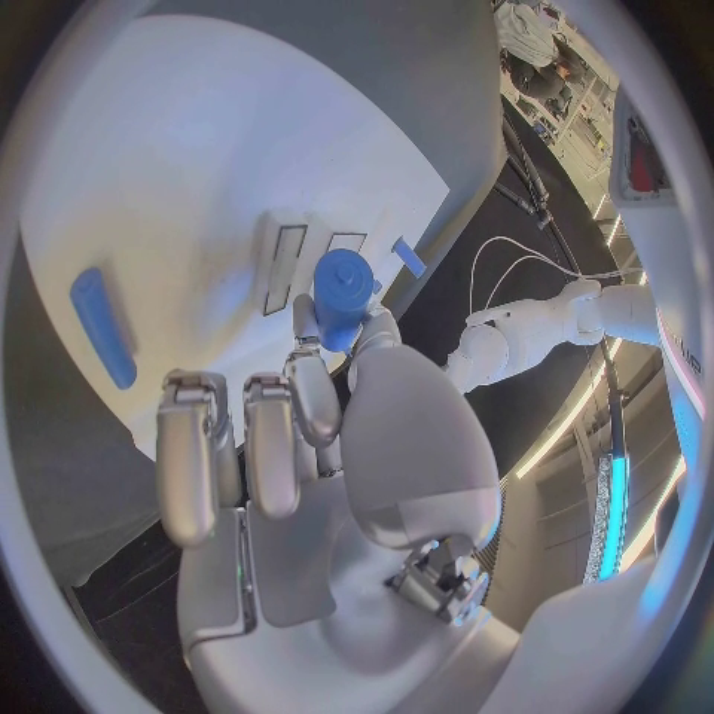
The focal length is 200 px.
**Question:** I'm wondering how far the point at (463, 351) is from the point at (348, 237). (in centimetres) Answer in a sentence.
**Answer:** Measured point to point, the point at (348, 237) and the point at (463, 351) are 28.6 cm apart.

**Question:** Looking at this photo, is the point at (348, 237) farther from the camera than the point at (463, 357)?
**Answer:** No.

**Question:** i need the depth for the point at (399, 259)
(in centimetres) Answer in a sentence.
**Answer:** Along the camera's viewing axis, the point at (399, 259) is 27.7 cm out.

**Question:** I want to know how far the point at (423, 168) is from the camera. (in centimetres) Answer in a sentence.
**Answer:** The distance from the camera to the point at (423, 168) is 15.3 cm.

